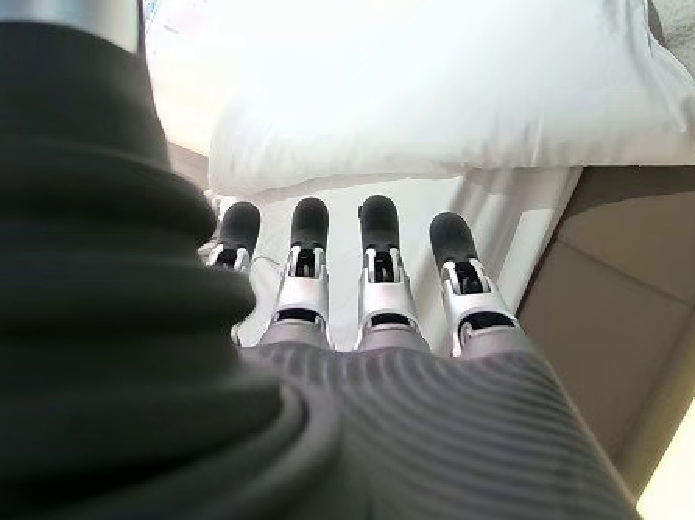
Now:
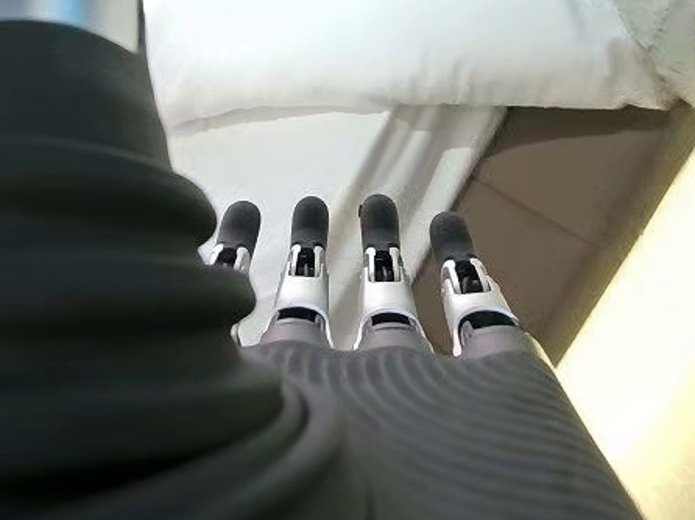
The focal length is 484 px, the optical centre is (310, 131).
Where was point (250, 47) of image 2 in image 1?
[323, 117]
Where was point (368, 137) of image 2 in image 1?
[442, 201]
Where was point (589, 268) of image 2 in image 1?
[694, 334]
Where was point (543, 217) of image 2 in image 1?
[636, 279]
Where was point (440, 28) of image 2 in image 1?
[507, 94]
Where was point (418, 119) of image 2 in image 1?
[493, 182]
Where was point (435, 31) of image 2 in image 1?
[502, 97]
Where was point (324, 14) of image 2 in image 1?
[392, 85]
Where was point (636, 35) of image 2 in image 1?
out of view
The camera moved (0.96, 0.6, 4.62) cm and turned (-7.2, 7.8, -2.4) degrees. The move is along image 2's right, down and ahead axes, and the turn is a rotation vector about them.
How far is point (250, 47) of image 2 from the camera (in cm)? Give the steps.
In image 1: (323, 117)
Lens distortion: small
Corrected for the turn = (323, 117) rotated by (7.2, -7.8, 2.4) degrees = (258, 54)
Parallax in x = 258 − 250 = 8 px, too small to triangulate
Depth by eye ≈ 82.3 cm
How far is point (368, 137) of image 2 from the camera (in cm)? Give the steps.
In image 1: (442, 201)
Lens distortion: small
Corrected for the turn = (442, 201) rotated by (7.2, -7.8, 2.4) degrees = (371, 142)
Parallax in y = 142 − 137 = 5 px, too small to triangulate
Depth by eye ≈ 60.8 cm
